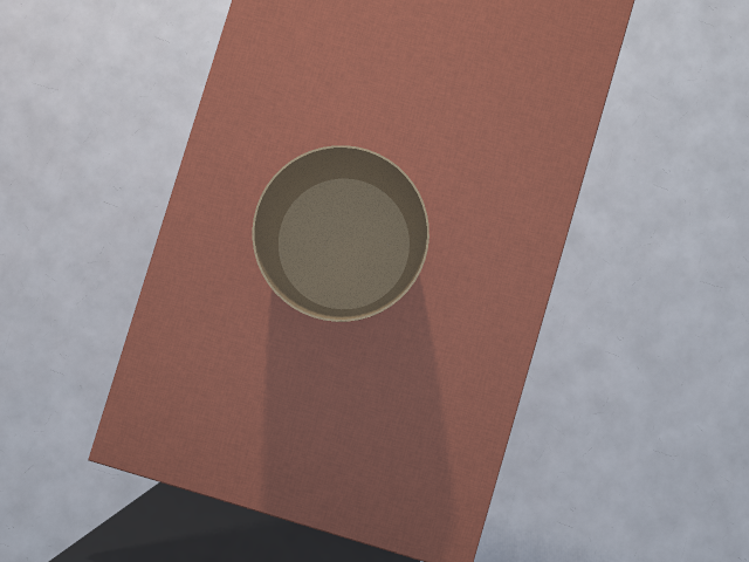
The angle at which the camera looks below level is 87 degrees.
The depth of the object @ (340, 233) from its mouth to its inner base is 13.1 cm.
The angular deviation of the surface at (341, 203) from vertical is 90 degrees.
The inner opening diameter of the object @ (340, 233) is 20.5 cm.
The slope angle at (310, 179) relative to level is 76 degrees.
